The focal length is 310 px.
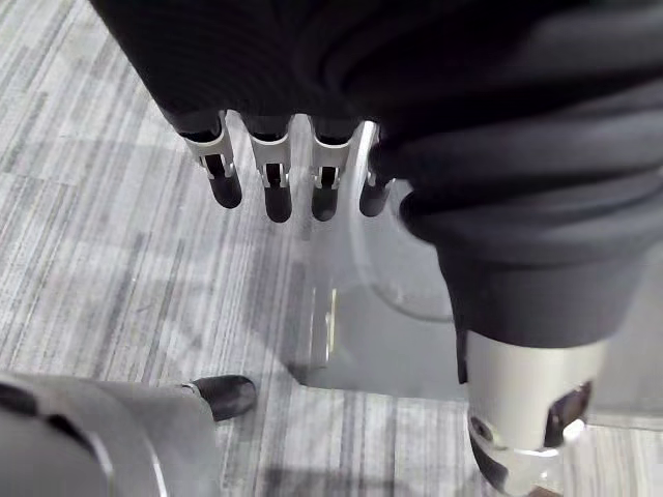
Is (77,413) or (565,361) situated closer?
(565,361)

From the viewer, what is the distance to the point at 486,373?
0.09 m

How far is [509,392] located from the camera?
86mm

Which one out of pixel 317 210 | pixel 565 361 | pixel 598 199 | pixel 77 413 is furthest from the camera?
pixel 317 210

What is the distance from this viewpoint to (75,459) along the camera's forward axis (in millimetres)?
105

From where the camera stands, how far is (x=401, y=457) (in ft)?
1.73

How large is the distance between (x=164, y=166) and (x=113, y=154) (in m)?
0.08

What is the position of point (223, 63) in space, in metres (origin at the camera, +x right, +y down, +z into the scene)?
(-0.025, -0.041, 0.067)

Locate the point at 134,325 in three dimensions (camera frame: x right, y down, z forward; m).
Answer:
(-0.321, 0.105, 0.489)

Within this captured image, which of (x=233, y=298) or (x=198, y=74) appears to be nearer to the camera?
(x=198, y=74)

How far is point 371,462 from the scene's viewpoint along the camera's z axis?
514 mm

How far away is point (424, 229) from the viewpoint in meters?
0.07

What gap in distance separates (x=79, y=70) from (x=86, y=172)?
0.21 m

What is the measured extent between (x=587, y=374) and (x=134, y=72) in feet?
2.57

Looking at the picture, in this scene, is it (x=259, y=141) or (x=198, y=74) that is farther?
(x=259, y=141)

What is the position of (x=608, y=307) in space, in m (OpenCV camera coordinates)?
(0.055, 0.010, 0.065)

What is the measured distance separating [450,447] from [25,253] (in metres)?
0.76

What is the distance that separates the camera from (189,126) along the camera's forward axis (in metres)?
0.11

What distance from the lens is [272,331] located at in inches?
20.97

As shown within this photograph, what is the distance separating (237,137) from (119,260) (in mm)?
304

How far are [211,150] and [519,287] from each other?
0.419ft

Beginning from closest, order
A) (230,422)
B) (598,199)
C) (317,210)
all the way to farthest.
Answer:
(598,199), (317,210), (230,422)

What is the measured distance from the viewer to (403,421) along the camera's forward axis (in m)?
0.54
